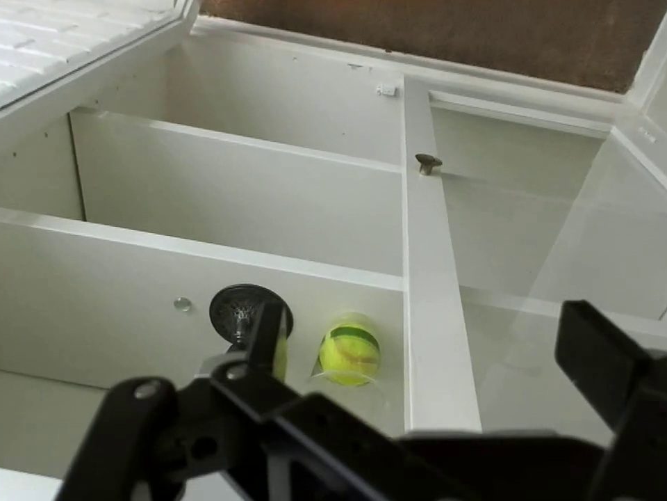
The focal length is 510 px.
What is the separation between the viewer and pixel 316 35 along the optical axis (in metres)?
1.209

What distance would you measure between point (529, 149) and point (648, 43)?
349 millimetres

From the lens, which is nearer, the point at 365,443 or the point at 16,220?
the point at 365,443

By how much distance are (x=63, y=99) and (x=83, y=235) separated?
27.9 centimetres

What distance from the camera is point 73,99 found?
71.0cm

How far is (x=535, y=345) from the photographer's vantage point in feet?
1.771

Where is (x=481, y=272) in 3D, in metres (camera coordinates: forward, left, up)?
(0.846, -0.244, -0.036)

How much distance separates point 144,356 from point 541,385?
0.461m

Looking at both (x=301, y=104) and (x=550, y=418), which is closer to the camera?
(x=550, y=418)

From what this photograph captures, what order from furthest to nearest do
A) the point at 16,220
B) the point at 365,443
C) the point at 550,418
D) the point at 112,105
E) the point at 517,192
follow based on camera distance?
the point at 112,105
the point at 517,192
the point at 550,418
the point at 16,220
the point at 365,443

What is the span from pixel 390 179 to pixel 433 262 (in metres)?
0.278

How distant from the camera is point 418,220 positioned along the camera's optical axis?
57.3 cm

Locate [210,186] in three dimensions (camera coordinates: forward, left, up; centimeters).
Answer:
(80.0, 19.4, 10.0)

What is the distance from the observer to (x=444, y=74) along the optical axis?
114.0 centimetres

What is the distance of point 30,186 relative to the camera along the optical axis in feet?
2.338

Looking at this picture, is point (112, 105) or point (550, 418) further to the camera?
point (112, 105)

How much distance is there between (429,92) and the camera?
1052mm

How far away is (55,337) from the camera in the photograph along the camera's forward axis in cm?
60.5

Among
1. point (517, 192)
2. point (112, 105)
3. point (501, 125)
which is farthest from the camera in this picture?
point (501, 125)

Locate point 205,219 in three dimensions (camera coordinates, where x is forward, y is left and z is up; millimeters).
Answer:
(833, 210, 51)

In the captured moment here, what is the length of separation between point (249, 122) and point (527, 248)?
0.707 meters

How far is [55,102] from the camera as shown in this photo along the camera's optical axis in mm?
671

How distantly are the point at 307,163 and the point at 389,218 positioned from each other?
15.3 cm
